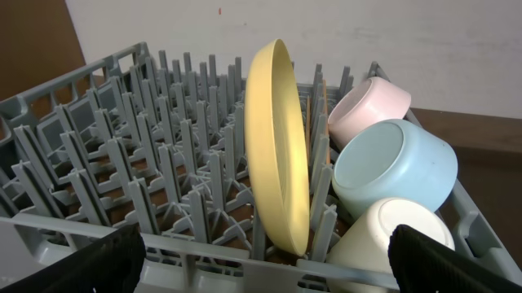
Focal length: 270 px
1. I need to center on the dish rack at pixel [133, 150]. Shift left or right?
It's left for the dish rack at pixel [133, 150].
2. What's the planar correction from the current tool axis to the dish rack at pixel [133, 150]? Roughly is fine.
Move 0.19 m left and 0.11 m down.
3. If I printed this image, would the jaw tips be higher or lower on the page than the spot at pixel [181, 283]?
The jaw tips are higher in the image.
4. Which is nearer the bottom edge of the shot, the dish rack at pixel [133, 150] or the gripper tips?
The gripper tips are nearer the bottom of the shot than the dish rack at pixel [133, 150].
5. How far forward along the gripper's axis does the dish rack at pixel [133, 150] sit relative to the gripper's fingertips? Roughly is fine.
Roughly 0.28 m ahead of the tips.
